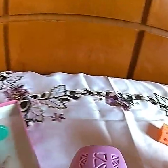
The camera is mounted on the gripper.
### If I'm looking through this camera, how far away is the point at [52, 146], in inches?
Somewhere near 10.4 in.

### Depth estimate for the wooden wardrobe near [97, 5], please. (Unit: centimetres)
45.1 cm, roughly.

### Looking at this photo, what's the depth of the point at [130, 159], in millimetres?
About 258 mm.

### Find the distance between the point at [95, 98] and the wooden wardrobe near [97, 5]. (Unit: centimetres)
Close to 25.9 cm.

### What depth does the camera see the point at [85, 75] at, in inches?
Depth: 19.4 in.

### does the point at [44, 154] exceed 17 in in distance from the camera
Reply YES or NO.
NO.

